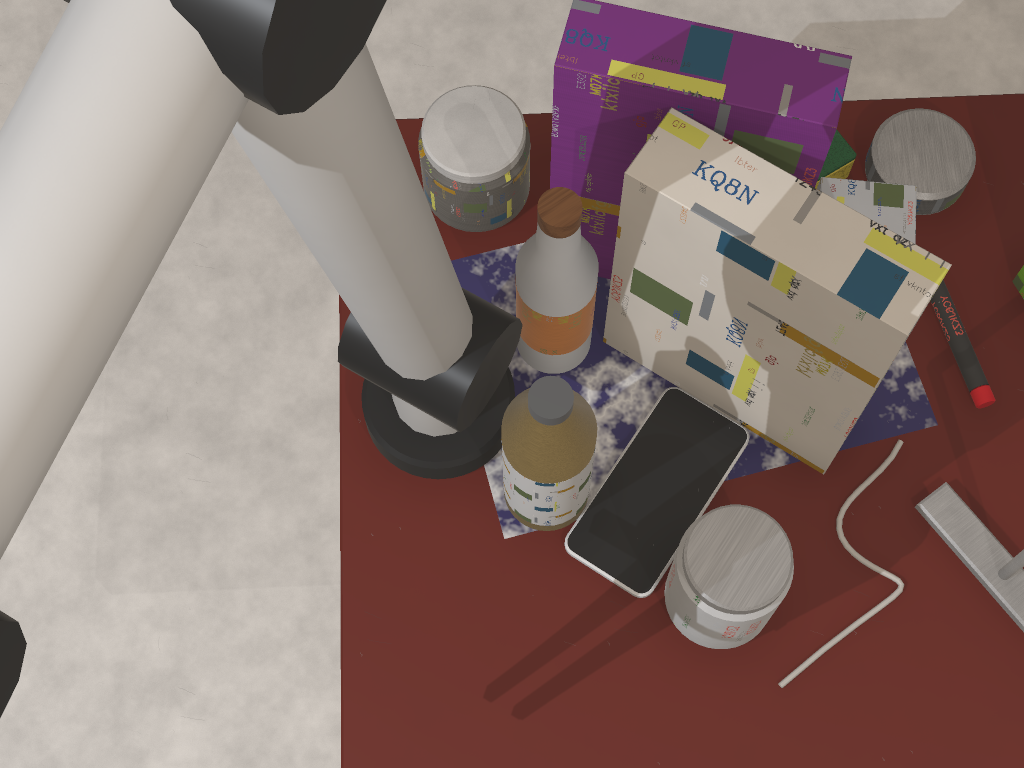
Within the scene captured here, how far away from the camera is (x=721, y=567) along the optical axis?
1058 millimetres

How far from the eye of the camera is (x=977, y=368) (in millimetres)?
1224

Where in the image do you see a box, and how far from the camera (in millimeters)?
(759, 289), 1010 millimeters

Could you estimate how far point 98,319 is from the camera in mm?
540

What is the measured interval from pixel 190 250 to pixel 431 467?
3.392 ft

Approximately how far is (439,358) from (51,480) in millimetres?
1127

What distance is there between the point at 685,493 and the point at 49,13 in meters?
1.460

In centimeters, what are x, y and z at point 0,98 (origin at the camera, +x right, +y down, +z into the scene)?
(-72.3, -40.4, 219.8)

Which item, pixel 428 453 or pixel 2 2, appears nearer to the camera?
pixel 428 453

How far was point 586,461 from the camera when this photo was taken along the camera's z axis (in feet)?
3.515

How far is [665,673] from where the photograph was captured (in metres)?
1.156

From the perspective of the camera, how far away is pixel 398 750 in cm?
113.7

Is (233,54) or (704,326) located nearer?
(233,54)

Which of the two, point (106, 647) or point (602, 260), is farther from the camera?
point (106, 647)

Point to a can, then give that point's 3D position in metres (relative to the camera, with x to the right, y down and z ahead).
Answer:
(923, 157), at (0.336, -0.185, 1.268)

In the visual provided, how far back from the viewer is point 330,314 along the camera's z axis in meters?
2.077

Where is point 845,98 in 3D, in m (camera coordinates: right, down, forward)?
(0.470, -0.402, 2.189)

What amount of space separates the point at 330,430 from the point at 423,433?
850 mm

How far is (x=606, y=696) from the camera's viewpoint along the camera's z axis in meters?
1.150
